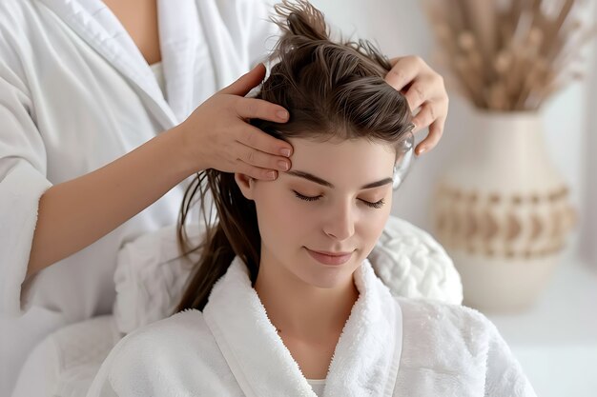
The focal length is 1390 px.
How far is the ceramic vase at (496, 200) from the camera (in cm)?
237.5
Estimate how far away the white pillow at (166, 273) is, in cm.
148.5
